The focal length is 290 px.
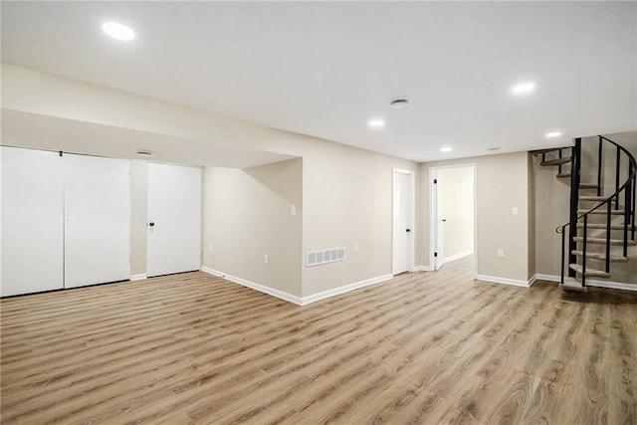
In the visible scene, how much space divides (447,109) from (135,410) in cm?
359

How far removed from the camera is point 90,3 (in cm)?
147

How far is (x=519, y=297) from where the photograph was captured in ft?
14.4

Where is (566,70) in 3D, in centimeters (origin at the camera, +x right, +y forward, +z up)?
(181, 211, 104)

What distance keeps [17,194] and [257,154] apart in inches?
146

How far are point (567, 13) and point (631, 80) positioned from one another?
52.7 inches

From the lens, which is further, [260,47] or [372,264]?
[372,264]

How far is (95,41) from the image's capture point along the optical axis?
1.80 meters

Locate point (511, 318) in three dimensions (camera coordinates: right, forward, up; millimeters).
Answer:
(2365, 3551, -1295)

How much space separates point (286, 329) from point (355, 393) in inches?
49.4

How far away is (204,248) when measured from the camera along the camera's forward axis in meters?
6.23

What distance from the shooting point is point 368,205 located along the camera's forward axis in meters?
5.08

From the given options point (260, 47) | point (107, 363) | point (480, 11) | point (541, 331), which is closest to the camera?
point (480, 11)

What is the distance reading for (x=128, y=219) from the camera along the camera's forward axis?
526 centimetres

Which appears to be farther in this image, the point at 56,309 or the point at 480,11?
the point at 56,309

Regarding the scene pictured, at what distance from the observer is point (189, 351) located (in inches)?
106

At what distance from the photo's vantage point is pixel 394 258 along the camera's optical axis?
5742mm

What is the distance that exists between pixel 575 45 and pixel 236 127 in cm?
294

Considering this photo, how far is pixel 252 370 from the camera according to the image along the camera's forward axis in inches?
93.6

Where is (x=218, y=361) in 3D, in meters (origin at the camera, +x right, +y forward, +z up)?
(-0.87, 2.52, -1.30)

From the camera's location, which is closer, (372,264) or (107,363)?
(107,363)

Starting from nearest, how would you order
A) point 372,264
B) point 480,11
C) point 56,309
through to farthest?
point 480,11 → point 56,309 → point 372,264

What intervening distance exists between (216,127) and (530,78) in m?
2.89
